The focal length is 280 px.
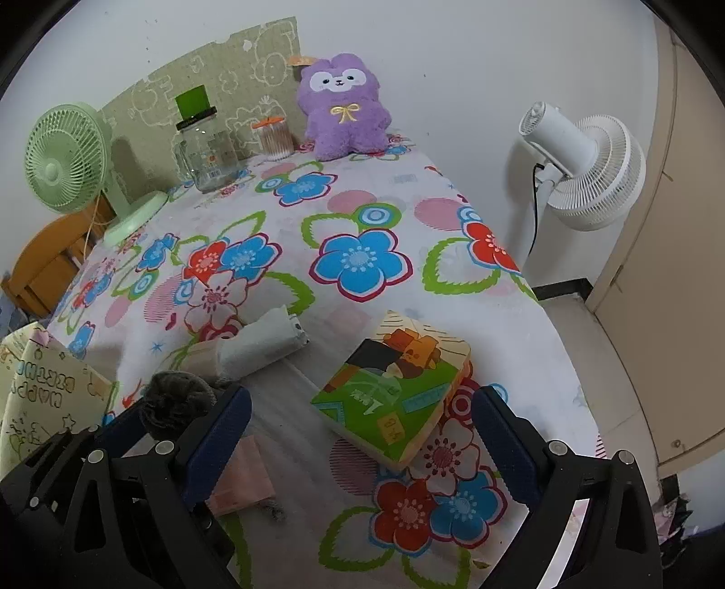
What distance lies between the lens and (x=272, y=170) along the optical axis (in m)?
0.398

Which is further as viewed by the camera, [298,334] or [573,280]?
[573,280]

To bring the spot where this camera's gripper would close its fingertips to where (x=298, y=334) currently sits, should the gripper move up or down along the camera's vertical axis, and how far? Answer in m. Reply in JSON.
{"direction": "up", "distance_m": 0.022}

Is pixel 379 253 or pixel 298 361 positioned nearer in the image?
pixel 298 361

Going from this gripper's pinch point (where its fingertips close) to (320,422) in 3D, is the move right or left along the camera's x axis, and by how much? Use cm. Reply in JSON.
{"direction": "left", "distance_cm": 2.3}

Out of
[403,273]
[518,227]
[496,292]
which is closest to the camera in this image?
[496,292]

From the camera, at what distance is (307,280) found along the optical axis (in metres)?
0.217

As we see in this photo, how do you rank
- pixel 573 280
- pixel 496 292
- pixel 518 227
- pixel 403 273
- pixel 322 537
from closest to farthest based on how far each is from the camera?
1. pixel 322 537
2. pixel 496 292
3. pixel 403 273
4. pixel 518 227
5. pixel 573 280

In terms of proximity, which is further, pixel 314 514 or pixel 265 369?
pixel 265 369

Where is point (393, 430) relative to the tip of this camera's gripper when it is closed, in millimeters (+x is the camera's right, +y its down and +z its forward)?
(13, 15, -17)

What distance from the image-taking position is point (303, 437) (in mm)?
141

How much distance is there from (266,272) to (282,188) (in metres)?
0.175

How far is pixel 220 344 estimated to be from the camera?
0.551 ft

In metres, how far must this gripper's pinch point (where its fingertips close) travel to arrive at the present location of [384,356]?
0.021

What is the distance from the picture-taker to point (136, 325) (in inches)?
8.54

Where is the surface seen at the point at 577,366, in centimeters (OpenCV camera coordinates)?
(84.7, 21.7, 83.3)

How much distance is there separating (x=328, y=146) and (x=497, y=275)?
1.042ft

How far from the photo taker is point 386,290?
0.658 ft

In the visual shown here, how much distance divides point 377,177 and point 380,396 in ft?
0.945

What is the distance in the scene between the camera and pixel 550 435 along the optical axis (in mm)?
118

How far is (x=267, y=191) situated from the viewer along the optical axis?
0.345 m

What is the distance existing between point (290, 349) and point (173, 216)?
1.255 ft

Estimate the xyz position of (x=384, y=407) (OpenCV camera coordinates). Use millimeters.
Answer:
(11, 43, 119)

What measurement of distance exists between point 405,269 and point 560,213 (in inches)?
18.47

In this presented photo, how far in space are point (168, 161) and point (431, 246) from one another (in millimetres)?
598

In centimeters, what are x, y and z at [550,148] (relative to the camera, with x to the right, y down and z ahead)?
(36.0, -30.6, 37.0)

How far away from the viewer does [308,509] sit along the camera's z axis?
0.114 meters
